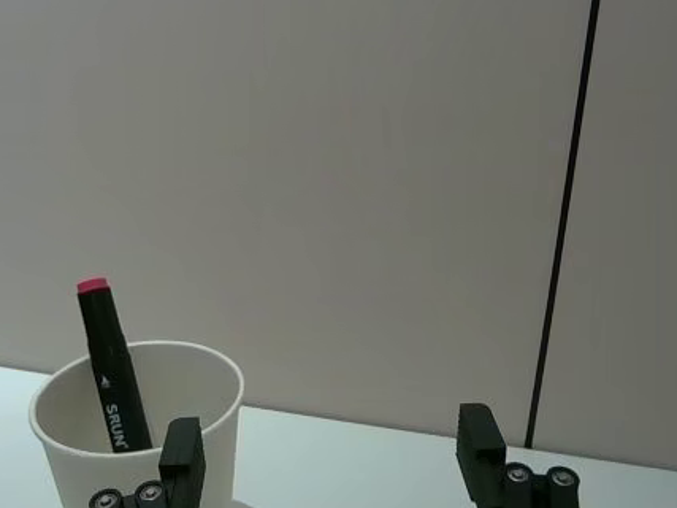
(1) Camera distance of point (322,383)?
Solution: 16.8 inches
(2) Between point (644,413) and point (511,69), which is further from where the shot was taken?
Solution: point (644,413)
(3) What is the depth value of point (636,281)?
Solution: 13.9 inches
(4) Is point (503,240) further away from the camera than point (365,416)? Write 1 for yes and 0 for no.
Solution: 0
